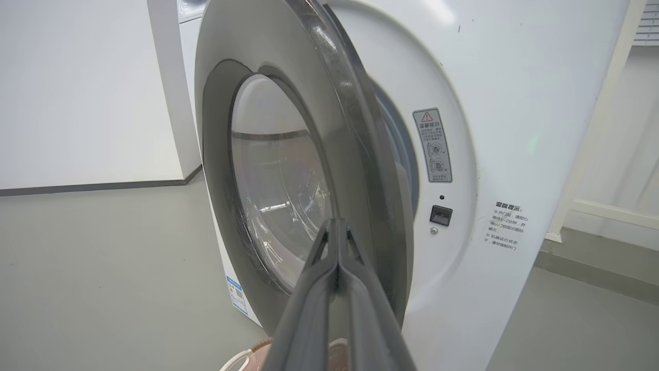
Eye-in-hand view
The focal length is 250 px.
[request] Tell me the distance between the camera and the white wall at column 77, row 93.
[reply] 1.24 m
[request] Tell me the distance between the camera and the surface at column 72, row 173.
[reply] 1.38 m
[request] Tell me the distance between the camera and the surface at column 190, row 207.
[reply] 1.34 m
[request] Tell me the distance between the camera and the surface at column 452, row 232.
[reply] 0.29 m
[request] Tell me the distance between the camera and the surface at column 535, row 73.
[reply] 0.20 m
